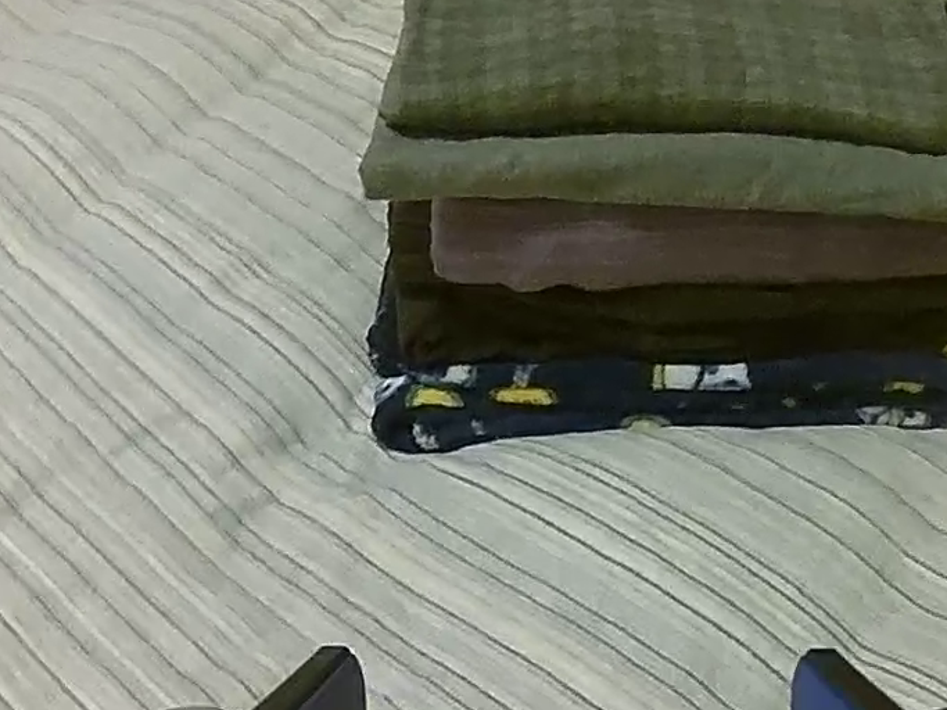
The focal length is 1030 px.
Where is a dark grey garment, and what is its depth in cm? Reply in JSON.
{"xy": [556, 15], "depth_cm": 39.0}
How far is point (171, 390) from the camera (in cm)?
49.8
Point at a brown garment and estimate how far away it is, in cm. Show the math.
Pixel: (448, 323)
Edge pixels: (393, 280), (896, 350)
Size in pixels = √((896 − 393)² + (350 − 280)²) = 508 px
True size ≈ 24.1 cm
Distance = focal length × true size ÷ size in pixels = 1030 × 24.1 ÷ 508 = 48.9 cm
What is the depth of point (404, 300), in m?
0.470
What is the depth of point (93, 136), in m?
0.626
